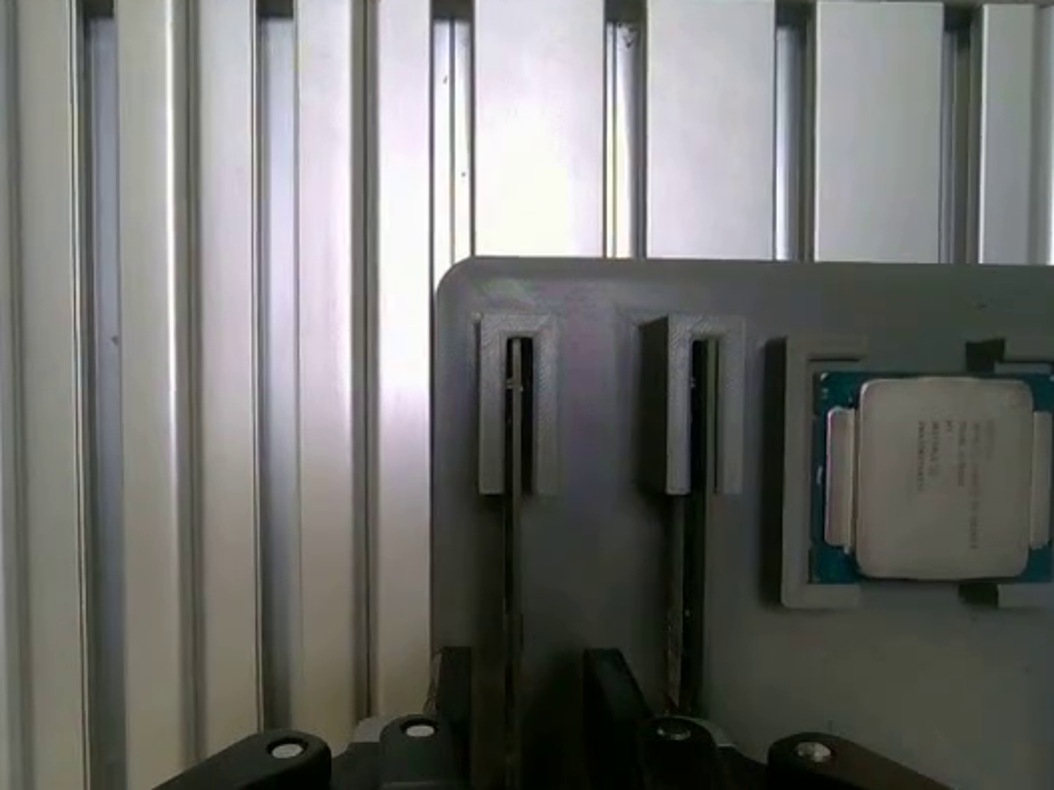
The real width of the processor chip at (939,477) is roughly 5.0 centimetres.
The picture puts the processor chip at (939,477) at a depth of 16.2 centimetres.
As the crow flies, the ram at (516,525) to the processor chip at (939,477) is 8.9 centimetres.
